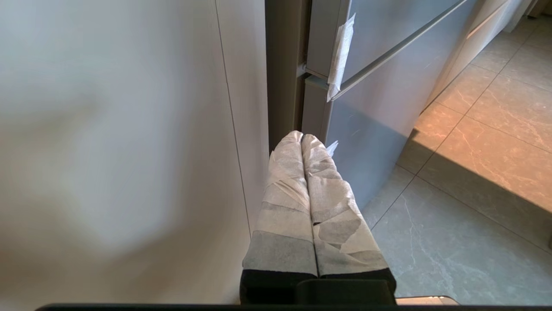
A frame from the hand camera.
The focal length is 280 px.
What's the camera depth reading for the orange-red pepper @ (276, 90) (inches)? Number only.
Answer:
no orange-red pepper in view
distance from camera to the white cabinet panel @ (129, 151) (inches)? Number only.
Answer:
11.4
